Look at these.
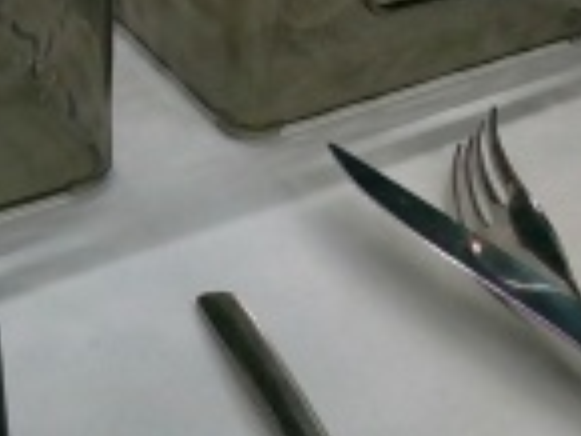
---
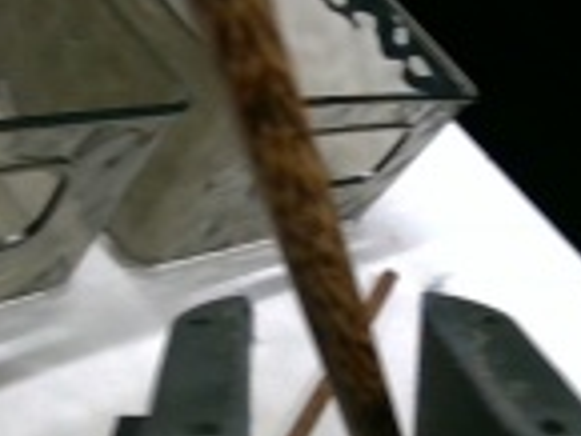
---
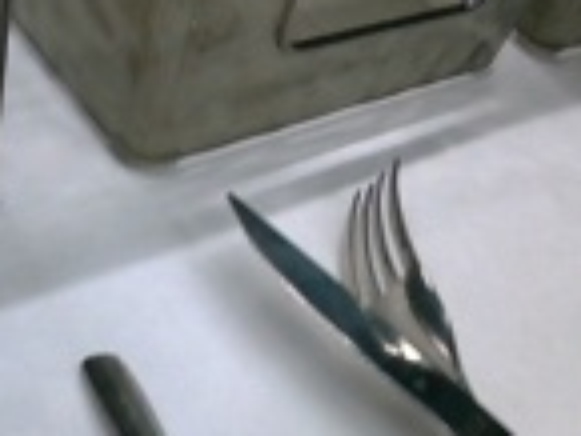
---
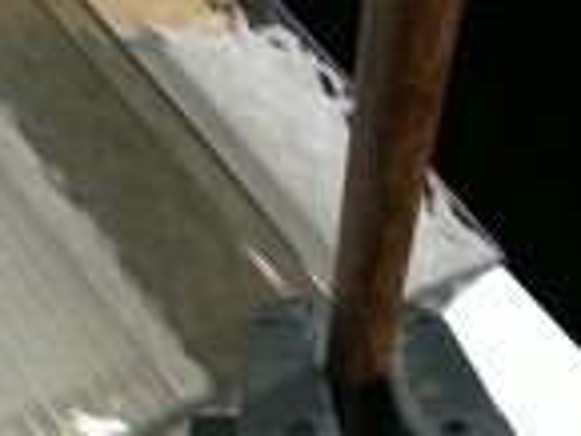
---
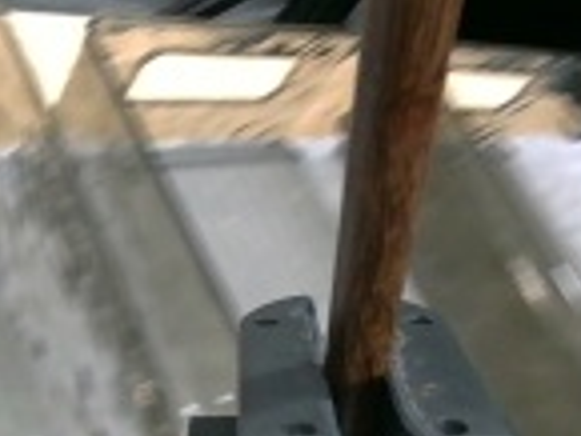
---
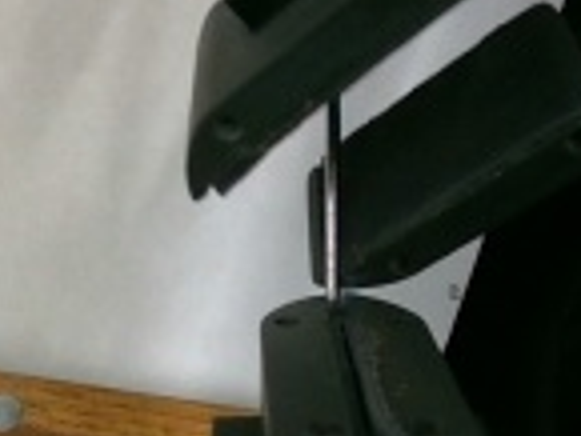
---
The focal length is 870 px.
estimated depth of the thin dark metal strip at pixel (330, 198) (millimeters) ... 125
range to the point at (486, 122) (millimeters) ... 113
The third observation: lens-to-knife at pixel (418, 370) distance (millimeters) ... 186
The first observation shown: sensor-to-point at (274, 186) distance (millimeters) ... 225
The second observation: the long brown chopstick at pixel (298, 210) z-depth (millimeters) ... 72
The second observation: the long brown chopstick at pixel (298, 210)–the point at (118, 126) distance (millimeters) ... 149
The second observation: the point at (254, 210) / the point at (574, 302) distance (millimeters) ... 228
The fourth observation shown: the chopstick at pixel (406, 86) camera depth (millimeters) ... 73
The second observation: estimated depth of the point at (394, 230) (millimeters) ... 413
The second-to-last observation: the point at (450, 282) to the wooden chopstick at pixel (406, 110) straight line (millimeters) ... 337
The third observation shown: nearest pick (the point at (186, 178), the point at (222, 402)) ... point at (222, 402)
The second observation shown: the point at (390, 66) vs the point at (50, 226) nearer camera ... point at (50, 226)
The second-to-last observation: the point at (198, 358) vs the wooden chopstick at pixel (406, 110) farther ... point at (198, 358)
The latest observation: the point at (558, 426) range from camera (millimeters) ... 225
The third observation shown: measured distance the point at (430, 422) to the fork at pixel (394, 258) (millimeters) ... 41
